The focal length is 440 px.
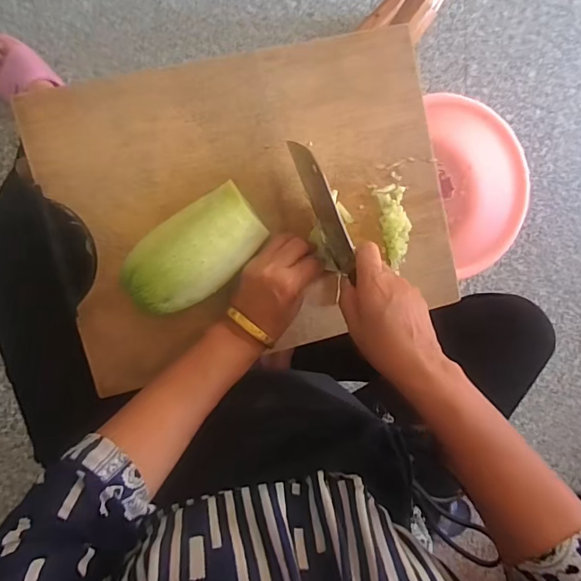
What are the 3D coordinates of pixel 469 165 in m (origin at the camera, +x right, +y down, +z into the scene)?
(0.345, -0.242, 0.848)

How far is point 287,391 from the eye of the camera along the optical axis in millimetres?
401

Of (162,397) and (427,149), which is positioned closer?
(162,397)

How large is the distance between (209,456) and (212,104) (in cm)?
32.5

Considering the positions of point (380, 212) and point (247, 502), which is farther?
point (380, 212)

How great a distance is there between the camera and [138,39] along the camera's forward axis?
30.51 inches

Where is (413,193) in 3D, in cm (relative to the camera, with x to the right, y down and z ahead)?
(13.2, -10.4, 47.1)

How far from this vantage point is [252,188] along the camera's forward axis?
0.44 m

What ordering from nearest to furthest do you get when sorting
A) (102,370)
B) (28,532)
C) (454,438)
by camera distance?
(28,532)
(454,438)
(102,370)

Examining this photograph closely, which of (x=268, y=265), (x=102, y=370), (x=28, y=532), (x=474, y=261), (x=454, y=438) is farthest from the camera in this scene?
(x=474, y=261)

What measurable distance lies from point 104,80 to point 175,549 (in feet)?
1.28

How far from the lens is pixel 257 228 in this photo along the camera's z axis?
0.39 meters

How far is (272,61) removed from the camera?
1.400ft

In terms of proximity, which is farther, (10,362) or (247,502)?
(10,362)

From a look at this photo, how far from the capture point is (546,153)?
35.71 inches

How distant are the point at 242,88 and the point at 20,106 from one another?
202 mm

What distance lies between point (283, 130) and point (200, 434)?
0.30 m

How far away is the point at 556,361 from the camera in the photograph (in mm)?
977

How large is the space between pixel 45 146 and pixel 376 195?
0.32m

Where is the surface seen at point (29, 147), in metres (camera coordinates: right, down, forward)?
(-0.238, -0.130, 0.393)

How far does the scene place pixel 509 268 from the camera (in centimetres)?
91.7

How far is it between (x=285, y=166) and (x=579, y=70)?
823 mm

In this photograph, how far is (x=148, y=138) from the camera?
41.5cm
